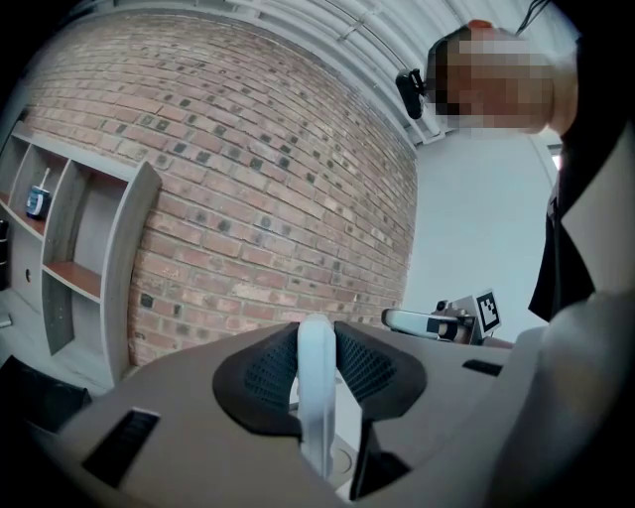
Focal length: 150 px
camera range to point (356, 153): 698 mm
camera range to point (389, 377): 51 mm
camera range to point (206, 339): 373 mm
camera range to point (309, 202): 556 mm
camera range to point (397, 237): 903 mm
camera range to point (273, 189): 482 mm
